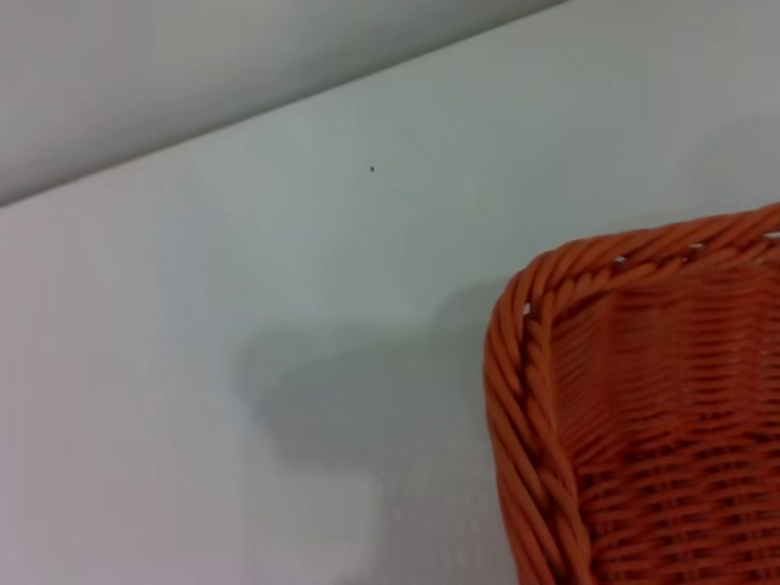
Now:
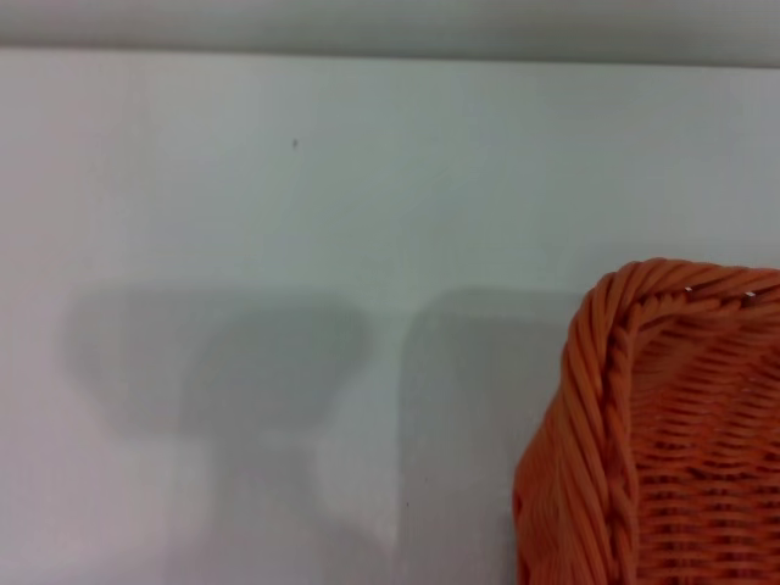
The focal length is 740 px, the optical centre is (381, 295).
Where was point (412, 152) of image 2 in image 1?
[519, 164]
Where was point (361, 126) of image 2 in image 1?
[459, 156]
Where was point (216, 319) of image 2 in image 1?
[388, 399]
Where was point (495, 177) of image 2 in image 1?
[613, 157]
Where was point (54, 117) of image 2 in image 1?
[181, 255]
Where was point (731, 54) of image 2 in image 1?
out of view
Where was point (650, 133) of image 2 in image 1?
[763, 49]
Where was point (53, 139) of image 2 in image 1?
[187, 276]
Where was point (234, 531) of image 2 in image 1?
out of view
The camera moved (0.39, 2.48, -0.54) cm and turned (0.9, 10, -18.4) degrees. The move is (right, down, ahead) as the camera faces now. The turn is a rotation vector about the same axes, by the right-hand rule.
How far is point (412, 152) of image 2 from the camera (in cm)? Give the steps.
Same point in image 1: (519, 164)
Lens distortion: small
Corrected for the turn = (519, 164) rotated by (-0.9, -10, 18.4) degrees = (422, 207)
Shift in y = 207 - 152 = 55 px
Pixels from centre = 207 - 295 = -88 px
Depth = (focal length × move down - pixels from centre × move ahead) / shift = (740 × 2.48 - (-88) × (-0.54)) / 55 = (1835.2 - 47.52) / 55 = 1787.68 / 55 = 32.5 cm
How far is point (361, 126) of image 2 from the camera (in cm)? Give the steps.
Same point in image 1: (459, 156)
Lens distortion: small
Corrected for the turn = (459, 156) rotated by (-0.9, -10, 18.4) degrees = (369, 180)
Shift in y = 180 - 126 = 54 px
Pixels from centre = 180 - 295 = -115 px
Depth = (focal length × move down - pixels from centre × move ahead) / shift = (740 × 2.48 - (-115) × (-0.54)) / 54 = (1835.2 - 62.1) / 54 = 1773.1 / 54 = 32.8 cm
